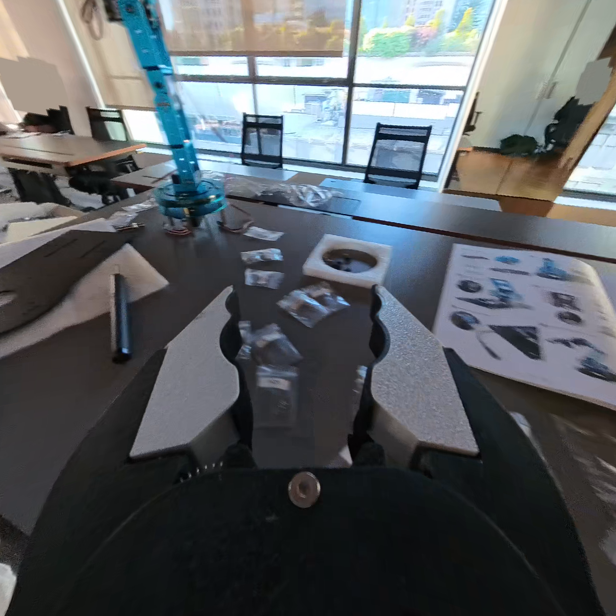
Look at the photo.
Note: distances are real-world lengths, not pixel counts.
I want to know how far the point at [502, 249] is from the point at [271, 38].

approx. 3.82 meters

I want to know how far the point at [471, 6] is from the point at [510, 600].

approx. 3.76 meters

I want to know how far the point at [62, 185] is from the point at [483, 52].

approx. 4.96 meters

